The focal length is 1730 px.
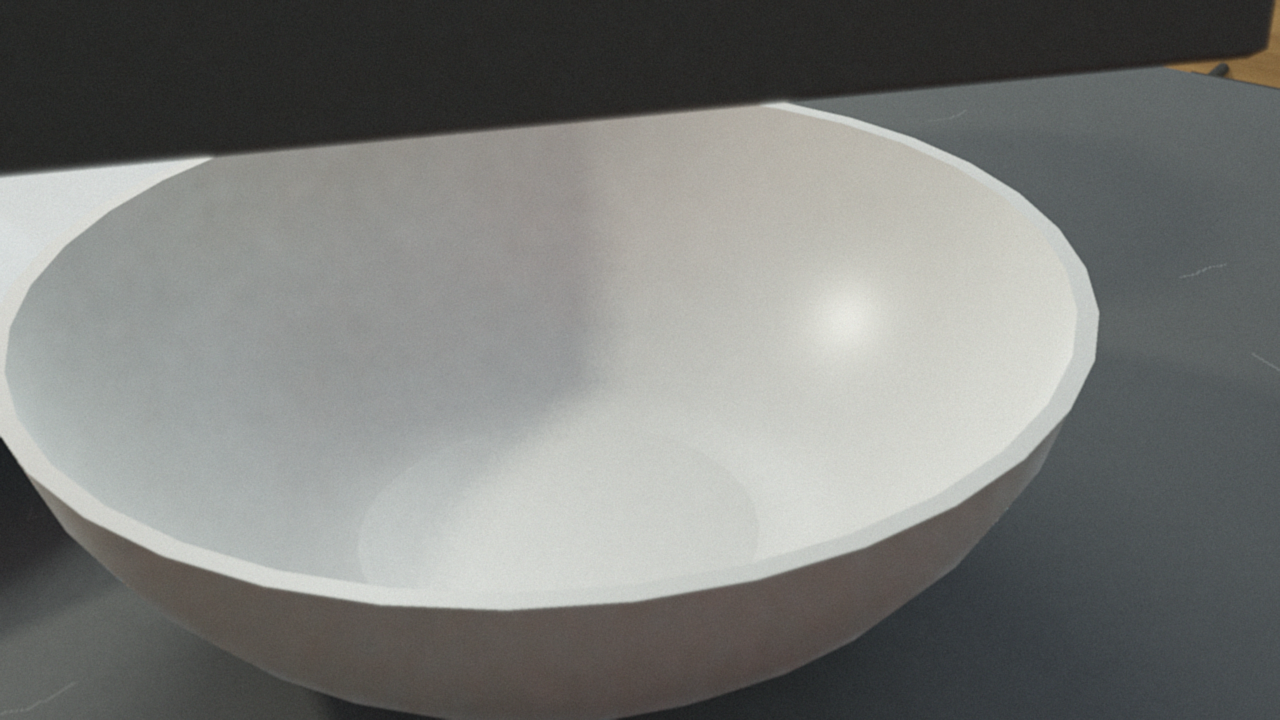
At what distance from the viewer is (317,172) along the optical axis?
0.315 m

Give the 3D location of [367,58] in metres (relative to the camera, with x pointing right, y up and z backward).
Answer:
(-0.018, 0.020, -0.115)

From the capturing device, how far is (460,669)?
199 mm

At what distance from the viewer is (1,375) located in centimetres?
23.6

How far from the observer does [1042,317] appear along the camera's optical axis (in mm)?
262

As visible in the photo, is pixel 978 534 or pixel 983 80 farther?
pixel 978 534

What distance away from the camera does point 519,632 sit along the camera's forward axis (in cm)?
19.2

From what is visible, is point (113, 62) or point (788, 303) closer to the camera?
point (113, 62)

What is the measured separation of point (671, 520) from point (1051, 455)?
71 mm

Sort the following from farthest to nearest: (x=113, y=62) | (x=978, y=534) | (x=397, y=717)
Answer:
(x=397, y=717) > (x=978, y=534) > (x=113, y=62)

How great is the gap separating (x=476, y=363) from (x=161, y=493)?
0.072 metres

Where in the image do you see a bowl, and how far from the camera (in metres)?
(546, 400), 0.315 metres

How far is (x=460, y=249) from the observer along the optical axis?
1.068 ft

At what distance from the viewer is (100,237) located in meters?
0.280

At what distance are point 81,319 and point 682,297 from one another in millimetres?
108

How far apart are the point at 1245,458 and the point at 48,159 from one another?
24.0cm

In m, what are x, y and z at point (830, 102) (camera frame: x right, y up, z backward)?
(0.050, 0.068, -0.455)

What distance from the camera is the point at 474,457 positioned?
0.985 feet
